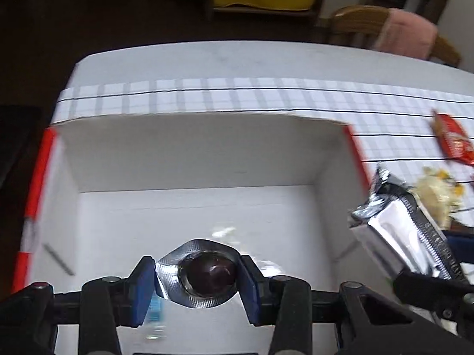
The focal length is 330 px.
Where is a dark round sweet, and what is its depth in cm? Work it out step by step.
Location: (207, 274)
Edges: (207, 251), (207, 297)
Span in the image = 297 − 251 = 46 px
Physical span ≈ 2.2 cm
Distance = focal length × physical span / span in the image = 330 × 2.2 / 46 = 15.8 cm
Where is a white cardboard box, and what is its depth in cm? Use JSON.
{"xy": [133, 186], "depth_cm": 34.5}
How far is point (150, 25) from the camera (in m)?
1.820
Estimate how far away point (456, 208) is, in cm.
35.5
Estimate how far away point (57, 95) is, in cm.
146.5
